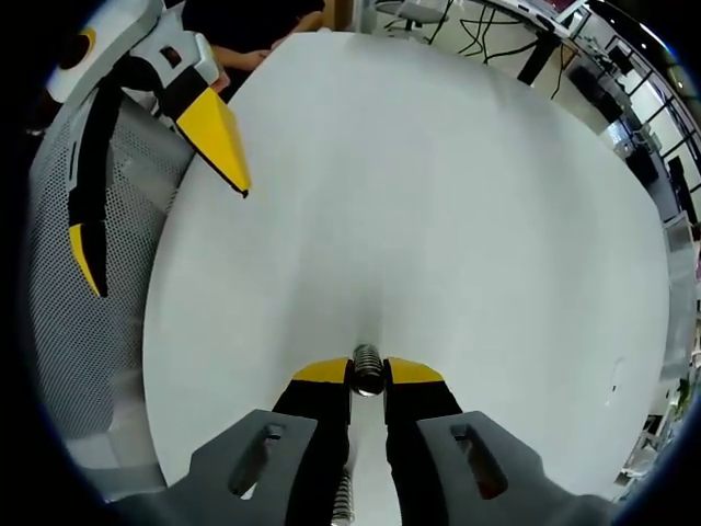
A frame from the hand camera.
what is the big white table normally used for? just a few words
putting things on
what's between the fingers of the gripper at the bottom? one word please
spring
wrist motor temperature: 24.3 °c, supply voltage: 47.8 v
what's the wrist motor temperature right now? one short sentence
the wrist motor is at 24.3 °c.
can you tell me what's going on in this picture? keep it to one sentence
a gripper with yellow-tipped fingers holds a metal spring over a white table, with another robot gripper at the upper left and a person sitting behind the table.
Which is the more distant of the spot at (x=368, y=370) and pixel (x=251, y=347)?
Pixel (x=251, y=347).
